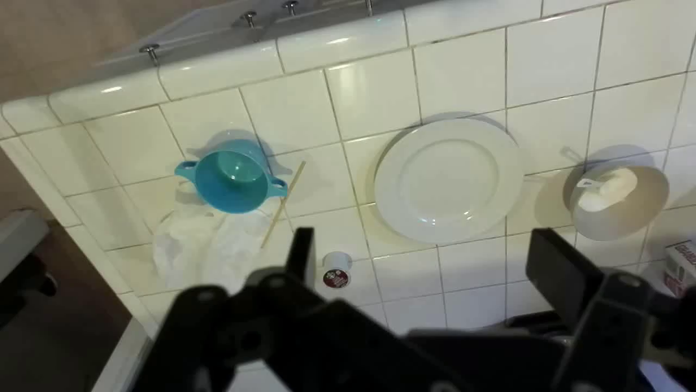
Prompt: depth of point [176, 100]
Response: 52.8cm

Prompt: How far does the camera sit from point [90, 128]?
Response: 54.9cm

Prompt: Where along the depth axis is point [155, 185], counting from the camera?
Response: 60.2cm

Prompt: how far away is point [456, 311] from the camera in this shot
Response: 75.9cm

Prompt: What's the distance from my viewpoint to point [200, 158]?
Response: 57.5cm

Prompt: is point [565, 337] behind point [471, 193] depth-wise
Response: yes

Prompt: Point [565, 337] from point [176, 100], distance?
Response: 75.6cm

